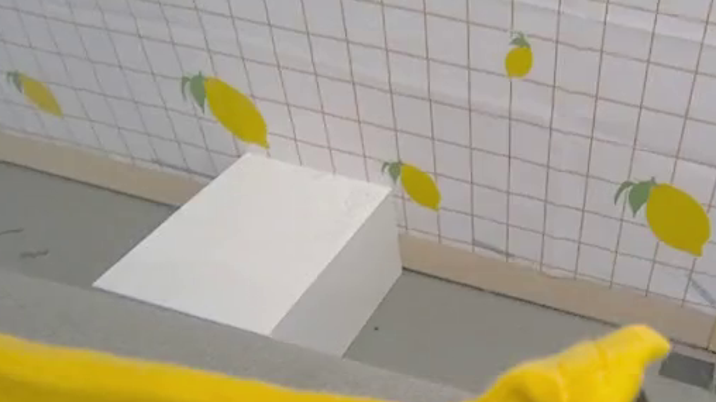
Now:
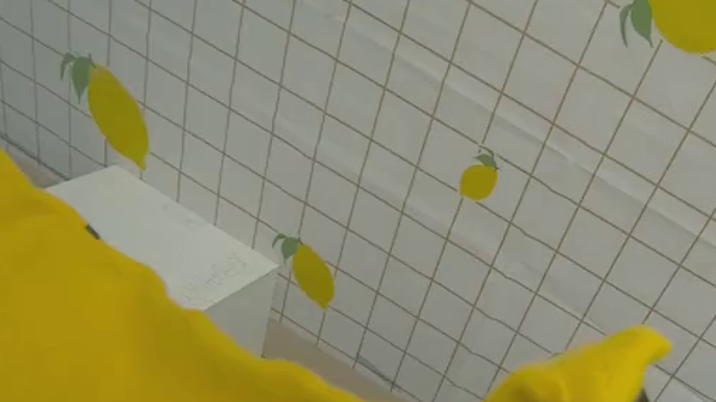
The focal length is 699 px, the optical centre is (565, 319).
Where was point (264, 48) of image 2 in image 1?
[325, 16]
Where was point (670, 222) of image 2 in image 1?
[676, 39]
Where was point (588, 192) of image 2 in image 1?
[605, 38]
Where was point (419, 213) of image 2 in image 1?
[481, 105]
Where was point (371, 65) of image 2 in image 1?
out of view
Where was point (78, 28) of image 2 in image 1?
[184, 54]
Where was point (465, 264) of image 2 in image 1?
[530, 133]
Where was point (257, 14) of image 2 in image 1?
out of view
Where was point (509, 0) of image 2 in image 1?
out of view
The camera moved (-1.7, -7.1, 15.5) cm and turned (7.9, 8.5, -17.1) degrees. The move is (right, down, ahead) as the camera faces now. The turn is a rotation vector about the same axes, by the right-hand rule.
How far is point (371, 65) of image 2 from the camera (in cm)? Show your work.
Same point in image 1: out of view, so can't triangulate
Depth by eye ≈ 57.7 cm
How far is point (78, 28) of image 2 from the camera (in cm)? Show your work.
Same point in image 1: (184, 54)
Lens distortion: too large to triangulate
Depth by eye ≈ 64.3 cm
